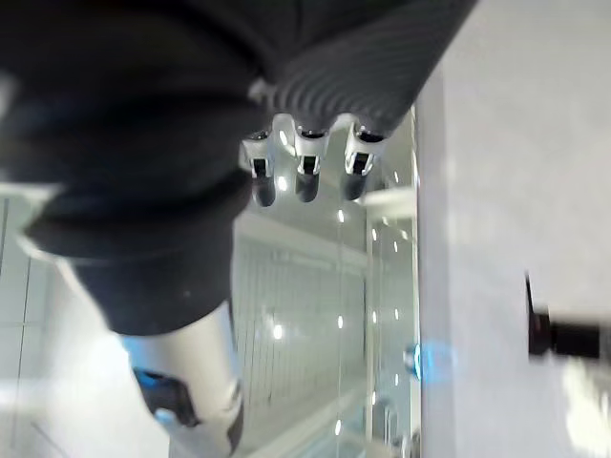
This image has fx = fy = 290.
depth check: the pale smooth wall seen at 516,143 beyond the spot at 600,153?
Yes
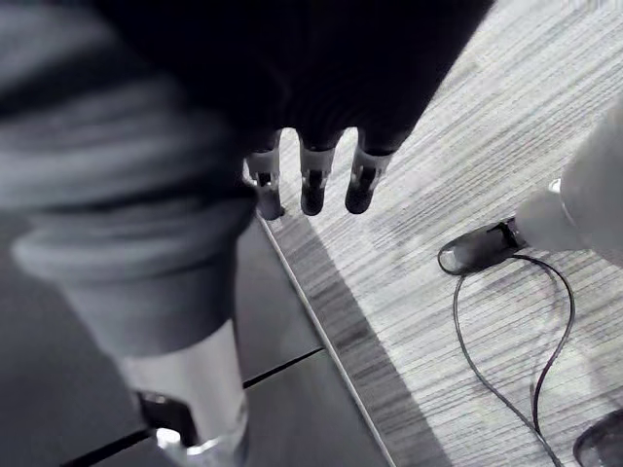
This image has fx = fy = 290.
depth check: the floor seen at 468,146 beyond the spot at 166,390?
Yes
